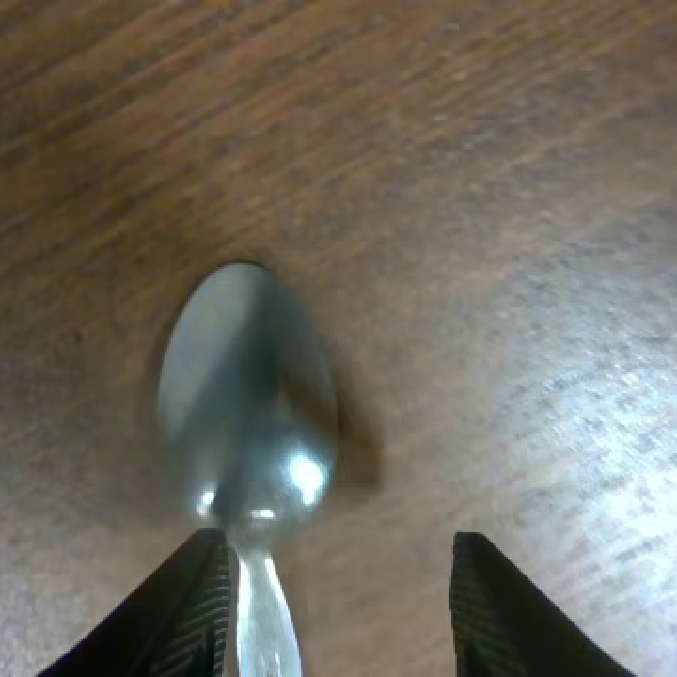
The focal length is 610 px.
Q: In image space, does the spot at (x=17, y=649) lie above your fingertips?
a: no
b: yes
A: a
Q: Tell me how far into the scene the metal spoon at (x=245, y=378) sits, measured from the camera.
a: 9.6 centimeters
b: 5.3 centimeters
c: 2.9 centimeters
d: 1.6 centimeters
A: a
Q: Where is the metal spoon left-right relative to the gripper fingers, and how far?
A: 1.4 centimeters left
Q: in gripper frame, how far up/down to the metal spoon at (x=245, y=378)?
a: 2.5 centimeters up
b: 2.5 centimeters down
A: a
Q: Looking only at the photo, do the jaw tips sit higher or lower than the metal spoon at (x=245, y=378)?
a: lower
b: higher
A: a
